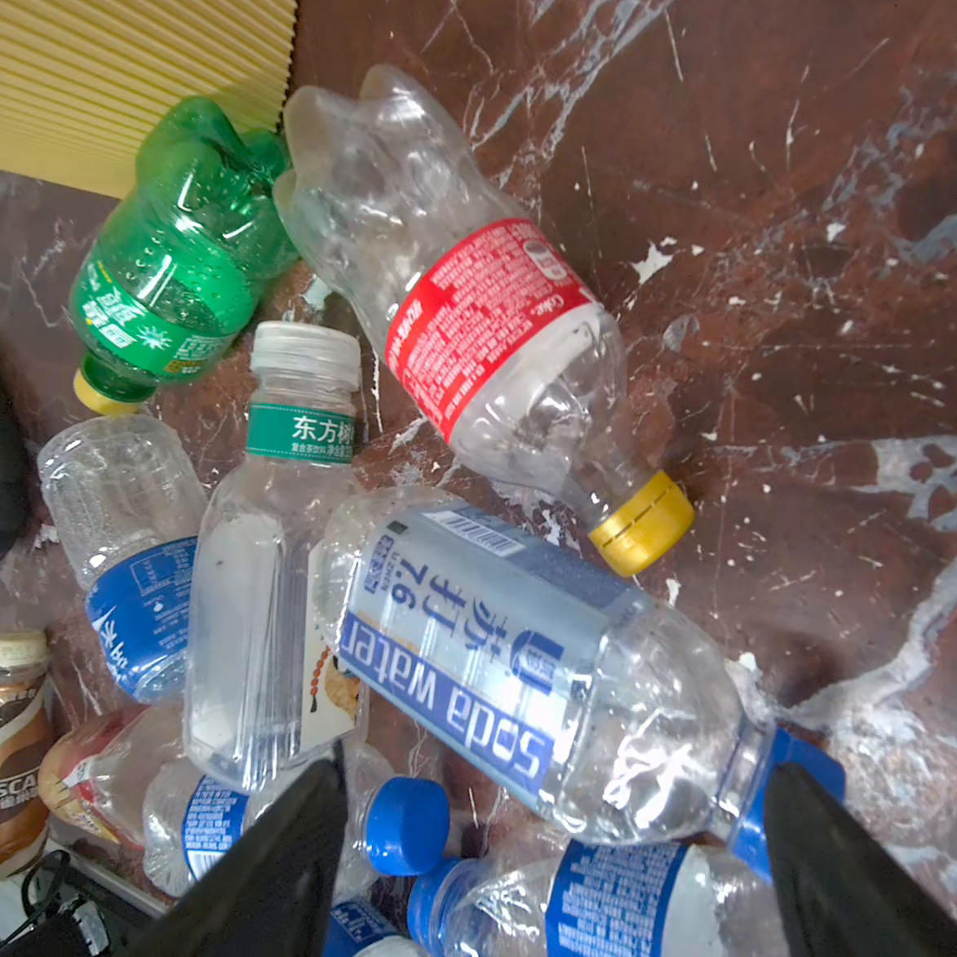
### Is the green bottle at column 183, row 261 sitting left or right of the soda bottle at column 489, row 326 in the photo?
Left

### which direction in depth does the soda bottle at column 489, row 326 travel to get to the green bottle at column 183, row 261: farther from the camera or closer to it?
Farther

